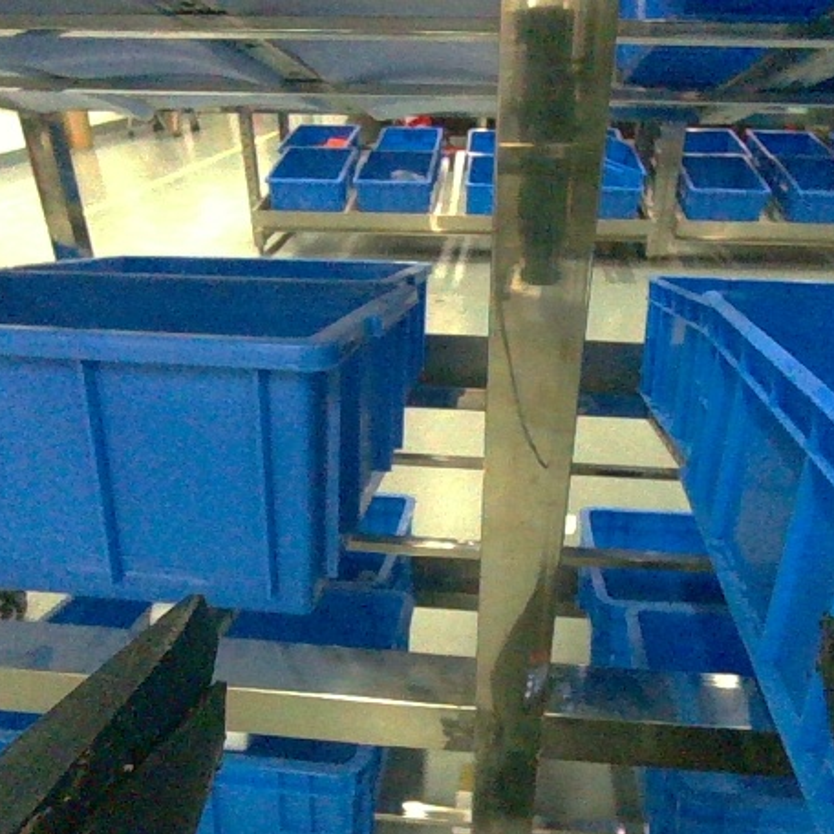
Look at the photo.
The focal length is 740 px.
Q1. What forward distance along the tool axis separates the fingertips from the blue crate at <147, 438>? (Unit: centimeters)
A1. I'd say 30.1cm.

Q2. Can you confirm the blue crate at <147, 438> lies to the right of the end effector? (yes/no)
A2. no

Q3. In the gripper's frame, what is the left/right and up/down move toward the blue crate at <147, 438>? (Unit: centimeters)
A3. Move 19.2cm left and 14.0cm down.

